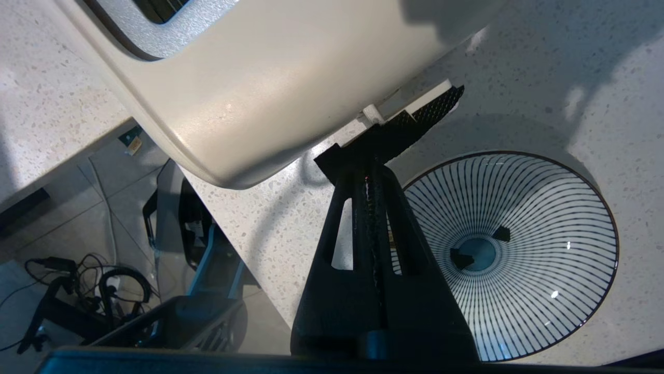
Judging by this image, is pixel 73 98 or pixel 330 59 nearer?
pixel 330 59

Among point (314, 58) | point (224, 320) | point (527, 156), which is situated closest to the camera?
point (314, 58)

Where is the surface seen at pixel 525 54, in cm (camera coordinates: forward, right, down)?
(23.5, 13.5, -9.3)

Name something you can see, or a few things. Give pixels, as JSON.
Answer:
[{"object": "black lever", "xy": [430, 106]}]

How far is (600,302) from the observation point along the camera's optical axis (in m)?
0.26

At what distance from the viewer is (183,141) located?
0.10 metres

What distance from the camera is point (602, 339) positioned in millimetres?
301

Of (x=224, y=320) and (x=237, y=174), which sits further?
(x=224, y=320)

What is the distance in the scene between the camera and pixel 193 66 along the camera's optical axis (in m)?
0.10

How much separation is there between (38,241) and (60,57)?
1546mm

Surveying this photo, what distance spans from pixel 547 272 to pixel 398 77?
0.25m

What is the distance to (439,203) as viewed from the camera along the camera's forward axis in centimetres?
26.1

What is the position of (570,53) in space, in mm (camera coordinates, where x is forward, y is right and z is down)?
(232, 164, -93)

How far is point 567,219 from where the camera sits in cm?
25.6

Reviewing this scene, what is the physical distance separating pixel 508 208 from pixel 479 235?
3.1 cm

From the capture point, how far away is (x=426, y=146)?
10.26 inches

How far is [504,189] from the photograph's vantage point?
25.3 cm

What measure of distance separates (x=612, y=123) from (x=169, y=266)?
112.9 cm
